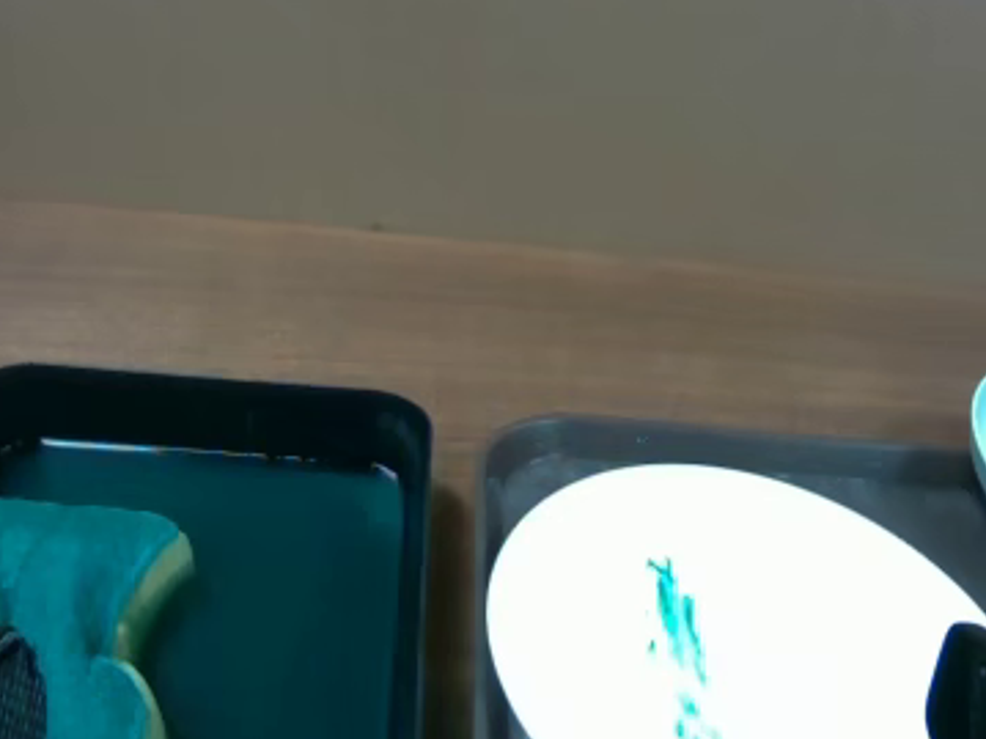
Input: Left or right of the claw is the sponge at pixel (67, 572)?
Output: left
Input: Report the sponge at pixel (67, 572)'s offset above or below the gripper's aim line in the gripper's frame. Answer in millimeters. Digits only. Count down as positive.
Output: 109
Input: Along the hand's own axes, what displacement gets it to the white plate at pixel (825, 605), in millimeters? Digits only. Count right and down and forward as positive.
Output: 130, 164, 196
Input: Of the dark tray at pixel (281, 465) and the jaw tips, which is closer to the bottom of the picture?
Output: the jaw tips
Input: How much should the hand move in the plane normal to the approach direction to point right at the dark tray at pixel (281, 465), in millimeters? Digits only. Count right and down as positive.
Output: -88, 135
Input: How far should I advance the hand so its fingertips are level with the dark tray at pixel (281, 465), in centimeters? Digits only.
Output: 25.0
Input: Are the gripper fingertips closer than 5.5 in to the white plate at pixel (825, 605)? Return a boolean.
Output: false
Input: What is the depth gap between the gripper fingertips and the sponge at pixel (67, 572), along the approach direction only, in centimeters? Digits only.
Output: 14.8
